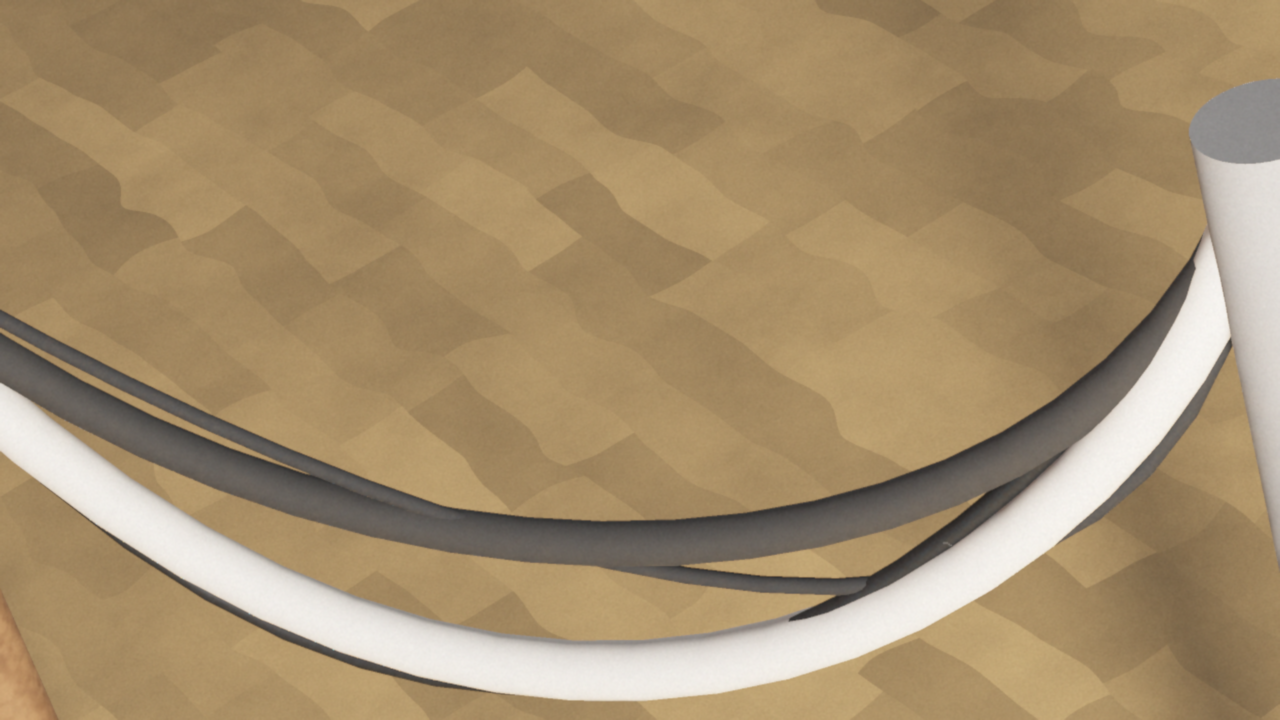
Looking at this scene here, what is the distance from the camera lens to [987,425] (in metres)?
1.255

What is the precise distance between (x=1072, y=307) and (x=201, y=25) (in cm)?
44.7

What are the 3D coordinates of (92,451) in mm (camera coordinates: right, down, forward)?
(-113, 19, 835)

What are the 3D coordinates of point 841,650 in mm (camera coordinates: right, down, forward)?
(39, 56, 779)

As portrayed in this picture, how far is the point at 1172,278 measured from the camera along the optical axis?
50.92 inches

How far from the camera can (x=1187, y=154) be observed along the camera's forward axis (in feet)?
4.422

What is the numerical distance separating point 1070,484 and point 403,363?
25.75 inches

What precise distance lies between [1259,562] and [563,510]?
230 millimetres

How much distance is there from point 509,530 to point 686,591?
1.420ft

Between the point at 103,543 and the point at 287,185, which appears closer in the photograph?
the point at 103,543

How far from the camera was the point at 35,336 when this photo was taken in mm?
813

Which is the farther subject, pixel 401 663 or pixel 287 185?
pixel 287 185

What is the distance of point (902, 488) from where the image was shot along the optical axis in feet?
2.464

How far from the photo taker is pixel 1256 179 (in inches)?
26.14

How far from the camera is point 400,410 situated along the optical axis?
134.3cm

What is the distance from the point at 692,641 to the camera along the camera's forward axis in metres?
0.801

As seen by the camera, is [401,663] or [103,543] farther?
[103,543]

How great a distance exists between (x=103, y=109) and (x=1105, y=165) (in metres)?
0.418

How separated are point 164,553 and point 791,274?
542 mm

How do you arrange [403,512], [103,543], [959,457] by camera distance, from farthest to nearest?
1. [103,543]
2. [403,512]
3. [959,457]

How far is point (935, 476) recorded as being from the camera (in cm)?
74.6

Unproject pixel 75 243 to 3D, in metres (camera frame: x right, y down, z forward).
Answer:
(-0.208, -0.043, 1.483)

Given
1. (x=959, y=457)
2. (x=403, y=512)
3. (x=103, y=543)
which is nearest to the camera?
(x=959, y=457)
